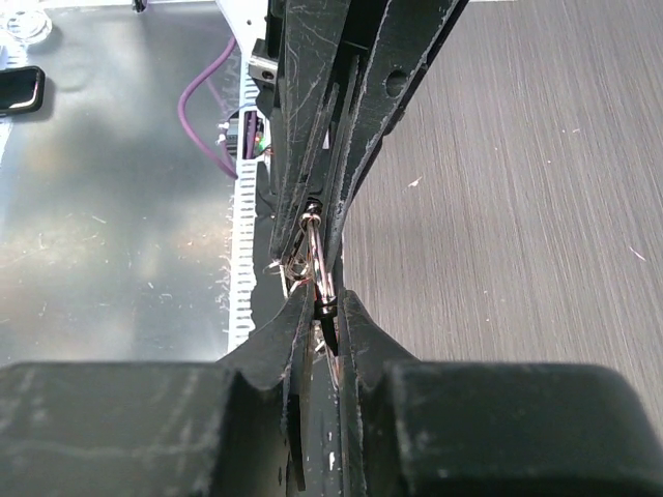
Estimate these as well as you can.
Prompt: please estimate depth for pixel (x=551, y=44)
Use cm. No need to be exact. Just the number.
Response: 61

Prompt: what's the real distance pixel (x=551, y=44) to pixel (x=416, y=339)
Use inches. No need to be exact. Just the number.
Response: 20

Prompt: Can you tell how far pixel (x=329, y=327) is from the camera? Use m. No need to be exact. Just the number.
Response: 0.14

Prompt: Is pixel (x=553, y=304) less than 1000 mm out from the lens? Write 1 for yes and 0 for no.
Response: 1

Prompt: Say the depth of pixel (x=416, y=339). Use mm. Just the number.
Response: 480

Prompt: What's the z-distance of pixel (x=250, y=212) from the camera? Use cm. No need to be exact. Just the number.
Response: 53

